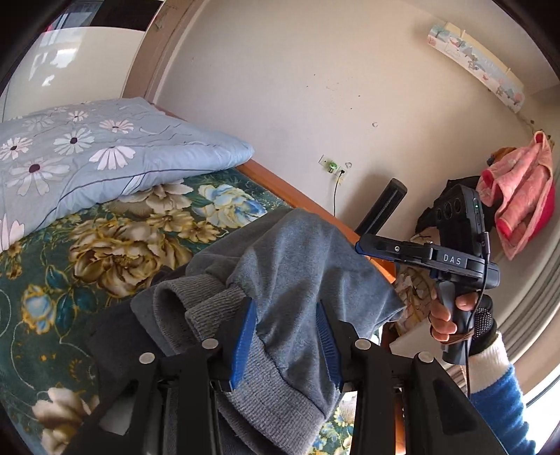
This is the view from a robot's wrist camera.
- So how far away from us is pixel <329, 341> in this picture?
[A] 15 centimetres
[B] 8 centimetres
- [B]
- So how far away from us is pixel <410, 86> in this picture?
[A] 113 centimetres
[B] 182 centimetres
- [A]
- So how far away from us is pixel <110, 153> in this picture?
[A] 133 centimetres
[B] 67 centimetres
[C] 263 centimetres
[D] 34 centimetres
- [D]
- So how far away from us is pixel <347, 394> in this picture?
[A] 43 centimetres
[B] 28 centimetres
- [B]
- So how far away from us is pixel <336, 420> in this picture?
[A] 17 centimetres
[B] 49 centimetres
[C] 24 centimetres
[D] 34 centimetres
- [C]
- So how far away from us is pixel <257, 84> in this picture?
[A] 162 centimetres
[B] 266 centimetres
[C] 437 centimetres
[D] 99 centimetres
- [A]
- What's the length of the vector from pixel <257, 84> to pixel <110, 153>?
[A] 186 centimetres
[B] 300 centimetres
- [A]
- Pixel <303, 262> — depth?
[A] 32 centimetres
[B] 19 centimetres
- [B]
